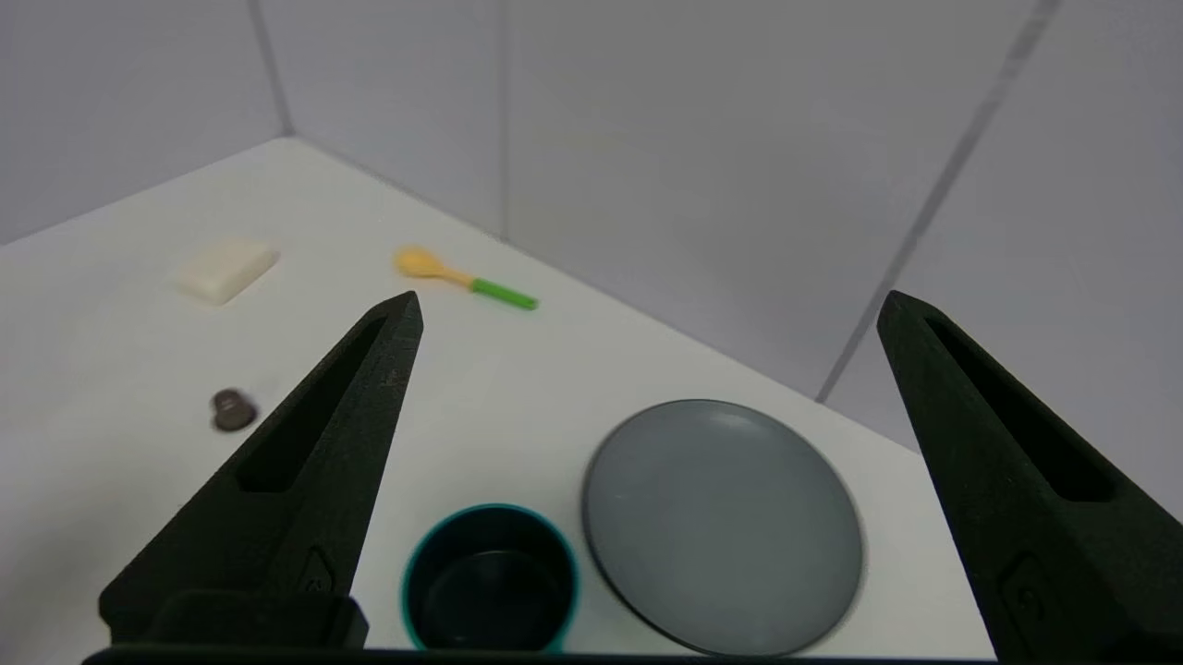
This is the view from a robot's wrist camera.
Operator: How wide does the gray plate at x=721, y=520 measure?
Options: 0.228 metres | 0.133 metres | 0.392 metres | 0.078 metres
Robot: 0.228 metres
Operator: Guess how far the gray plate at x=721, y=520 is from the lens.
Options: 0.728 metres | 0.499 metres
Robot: 0.499 metres
